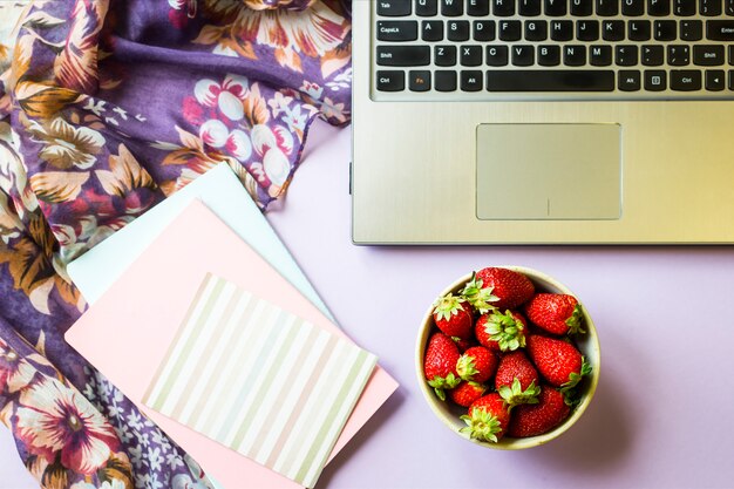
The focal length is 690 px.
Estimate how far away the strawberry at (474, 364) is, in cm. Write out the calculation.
Edge pixels: (455, 365), (497, 364)
Physical span ≈ 3.1 cm
Apparent span = √((497 - 455)² + (365 - 364)²) = 42 px
Depth = focal length · physical span / apparent span = 690 · 3.1 / 42 = 50.9 cm
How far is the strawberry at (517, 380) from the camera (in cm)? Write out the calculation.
Edge pixels: (516, 351), (516, 406)
Physical span ≈ 4.1 cm
Apparent span = 406 - 351 = 55 px
Depth = focal length · physical span / apparent span = 690 · 4.1 / 55 = 51.4 cm
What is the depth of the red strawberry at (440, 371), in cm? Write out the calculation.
Edge pixels: (441, 333), (442, 400)
Physical span ≈ 5.1 cm
Apparent span = √((442 - 441)² + (400 - 333)²) = 67 px
Depth = focal length · physical span / apparent span = 690 · 5.1 / 67 = 52.5 cm
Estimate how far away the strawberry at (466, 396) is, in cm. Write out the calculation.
Edge pixels: (457, 404), (482, 383)
Physical span ≈ 2.5 cm
Apparent span = √((482 - 457)² + (404 - 383)²) = 33 px
Depth = focal length · physical span / apparent span = 690 · 2.5 / 33 = 52.3 cm
